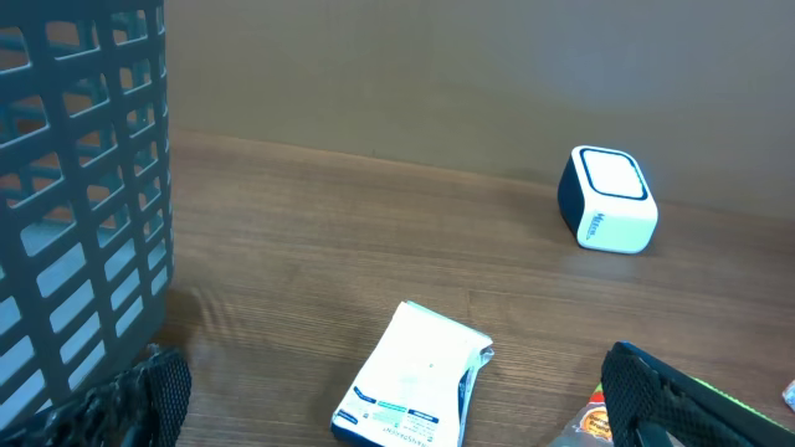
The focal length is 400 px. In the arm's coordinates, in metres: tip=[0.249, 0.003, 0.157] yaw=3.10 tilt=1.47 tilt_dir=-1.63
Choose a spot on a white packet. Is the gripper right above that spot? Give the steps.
White packet: at (401, 410)
Where the gripper would land: below the picture
Offset right in the picture ~ 0.024 m
Offset up in the picture ~ 0.087 m
Picture right, in the arm's axes = (cos(yaw), sin(yaw)) = (cos(3.10), sin(3.10)) = (-0.999, 0.042)
Picture up, in the arm's axes = (-sin(yaw), cos(yaw)) = (-0.042, -0.999)
Move = offset right * picture right + offset up * picture up = 0.024 * (-0.999, 0.042) + 0.087 * (-0.042, -0.999) = (-0.028, -0.086) m
New position = tip + move = (0.249, 0.003) + (-0.028, -0.086) = (0.221, -0.083) m
Length of the move = sqrt((-0.028)**2 + (-0.086)**2) = 0.090 m
Lined up (within 0.02 m)? 0.090 >= 0.02, so no
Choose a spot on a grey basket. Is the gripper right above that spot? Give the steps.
Grey basket: at (87, 234)
Where the gripper would land: below the picture
Offset right in the picture ~ -0.141 m
Offset up in the picture ~ 0.093 m
Picture right, in the arm's axes = (cos(yaw), sin(yaw)) = (cos(3.10), sin(3.10)) = (-0.999, 0.042)
Picture up, in the arm's axes = (-sin(yaw), cos(yaw)) = (-0.042, -0.999)
Move = offset right * picture right + offset up * picture up = -0.141 * (-0.999, 0.042) + 0.093 * (-0.042, -0.999) = (0.137, -0.099) m
New position = tip + move = (0.249, 0.003) + (0.137, -0.099) = (0.386, -0.096) m
Length of the move = sqrt(0.137**2 + (-0.099)**2) = 0.169 m
Lined up (within 0.02 m)? 0.169 >= 0.02, so no
